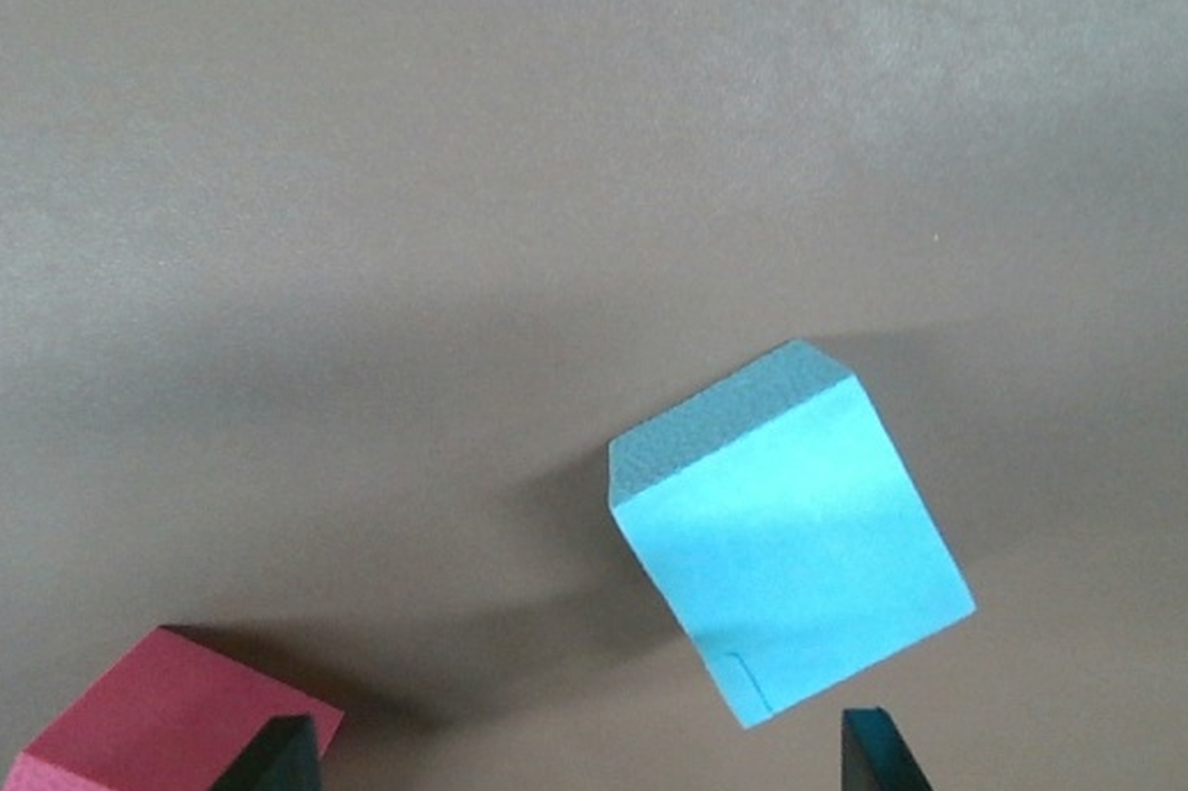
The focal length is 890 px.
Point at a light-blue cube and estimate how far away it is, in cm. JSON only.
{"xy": [766, 504], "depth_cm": 18.7}
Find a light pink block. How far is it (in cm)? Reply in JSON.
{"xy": [143, 741], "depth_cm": 21.5}
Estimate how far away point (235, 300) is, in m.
0.231
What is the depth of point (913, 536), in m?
0.187
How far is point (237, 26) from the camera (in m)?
0.217
